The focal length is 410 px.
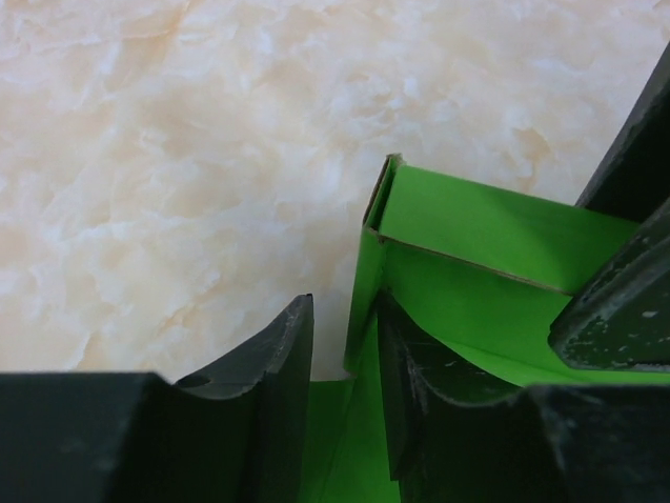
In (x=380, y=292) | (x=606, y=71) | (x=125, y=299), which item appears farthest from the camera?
(x=606, y=71)

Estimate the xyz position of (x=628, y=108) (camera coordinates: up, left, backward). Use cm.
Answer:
(7.0, -14.4, -19.8)

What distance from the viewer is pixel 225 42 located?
0.223m

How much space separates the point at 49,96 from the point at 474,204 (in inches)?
8.85

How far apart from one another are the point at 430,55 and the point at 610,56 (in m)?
0.094

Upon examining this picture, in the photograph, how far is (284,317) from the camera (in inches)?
4.69

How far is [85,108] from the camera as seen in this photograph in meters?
0.207

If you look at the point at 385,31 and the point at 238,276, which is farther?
the point at 385,31

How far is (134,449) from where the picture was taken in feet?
0.109

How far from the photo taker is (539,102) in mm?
201

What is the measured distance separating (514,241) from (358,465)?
9.6 centimetres

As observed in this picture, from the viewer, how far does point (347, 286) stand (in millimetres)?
166

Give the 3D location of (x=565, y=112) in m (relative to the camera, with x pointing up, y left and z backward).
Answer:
(0.068, -0.113, -0.198)

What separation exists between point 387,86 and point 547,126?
0.080 metres

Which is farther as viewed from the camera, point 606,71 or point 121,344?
point 606,71

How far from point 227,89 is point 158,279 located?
4.07 inches

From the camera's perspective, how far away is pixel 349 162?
0.190 meters

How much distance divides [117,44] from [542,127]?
0.744 feet

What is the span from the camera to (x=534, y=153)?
0.620ft

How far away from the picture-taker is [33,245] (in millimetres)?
178

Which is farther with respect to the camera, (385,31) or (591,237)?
(385,31)

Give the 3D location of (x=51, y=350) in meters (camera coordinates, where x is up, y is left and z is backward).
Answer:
(-0.039, 0.110, -0.160)

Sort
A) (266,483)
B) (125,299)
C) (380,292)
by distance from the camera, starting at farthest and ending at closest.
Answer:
(125,299), (380,292), (266,483)
